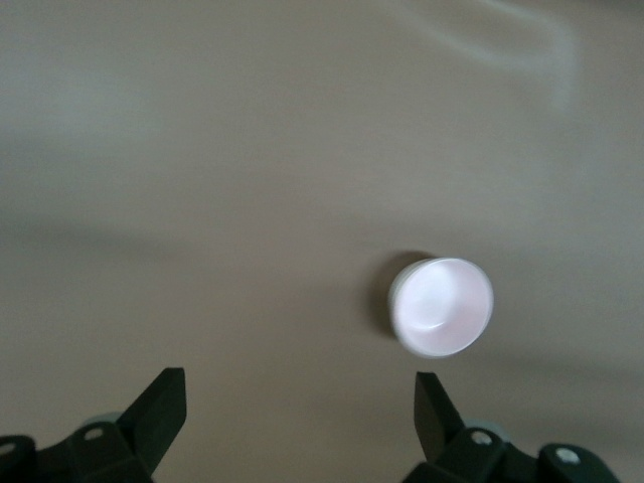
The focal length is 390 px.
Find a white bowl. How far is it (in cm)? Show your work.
Pixel: (441, 297)
Endpoints: (441, 259), (441, 356)
Apparent size = 356 − 259 = 97 px
Real size ≈ 11.8 cm
Distance from the camera = focal length × real size / apparent size = 390 × 11.8 / 97 = 47.4 cm
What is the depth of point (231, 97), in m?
0.42
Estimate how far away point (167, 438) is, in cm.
13.6
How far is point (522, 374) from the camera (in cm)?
53.9
